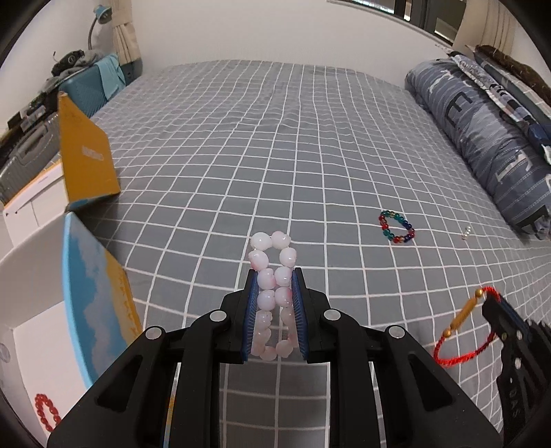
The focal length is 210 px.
Q1. Point x=288, y=311 is how far from the camera? Tell me briefly.
A1. 0.110m from the camera.

Q2. Point x=107, y=113 is how far from the camera? Tell me briefly.
A2. 0.556m from the camera.

Q3. Point x=311, y=312 is how far from the camera? Tell me briefly.
A3. 0.082m from the camera.

